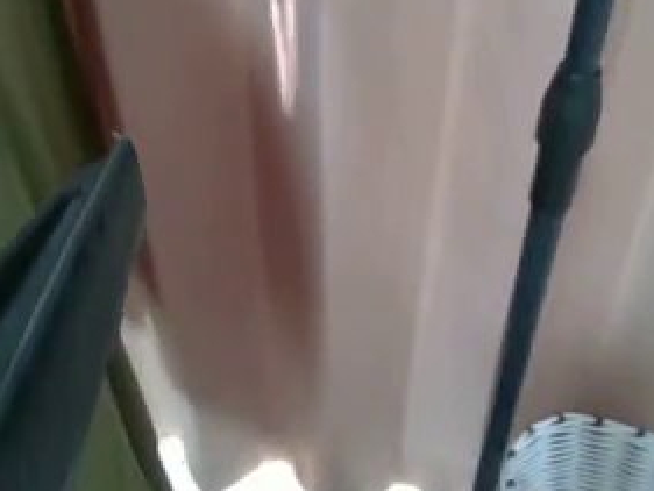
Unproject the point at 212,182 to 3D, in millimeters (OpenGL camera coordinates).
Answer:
(-112, 63, -760)

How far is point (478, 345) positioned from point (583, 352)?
4.77 inches

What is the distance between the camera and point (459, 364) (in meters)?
0.91

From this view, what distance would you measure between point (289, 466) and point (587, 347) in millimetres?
464

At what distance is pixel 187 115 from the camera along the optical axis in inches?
27.75

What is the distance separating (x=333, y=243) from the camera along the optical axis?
2.634 feet

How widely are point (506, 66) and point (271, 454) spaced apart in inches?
26.51

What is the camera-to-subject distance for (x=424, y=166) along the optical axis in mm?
716

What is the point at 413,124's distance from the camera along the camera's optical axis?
0.69 meters

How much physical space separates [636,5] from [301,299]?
465 mm

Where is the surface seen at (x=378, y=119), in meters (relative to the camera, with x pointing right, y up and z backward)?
(0.048, 0.115, -0.689)

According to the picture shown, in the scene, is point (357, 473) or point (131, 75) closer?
point (131, 75)

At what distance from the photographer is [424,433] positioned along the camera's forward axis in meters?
1.02

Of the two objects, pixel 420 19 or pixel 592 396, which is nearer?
pixel 420 19

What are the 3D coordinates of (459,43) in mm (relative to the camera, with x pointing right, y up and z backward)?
(112, 170, -625)

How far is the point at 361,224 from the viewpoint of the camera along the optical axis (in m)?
0.78

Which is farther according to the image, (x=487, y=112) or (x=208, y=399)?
(x=208, y=399)

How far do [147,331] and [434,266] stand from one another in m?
0.36

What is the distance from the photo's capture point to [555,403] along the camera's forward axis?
0.94 metres

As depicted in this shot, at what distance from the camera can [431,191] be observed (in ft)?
2.42

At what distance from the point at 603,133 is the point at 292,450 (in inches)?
24.99
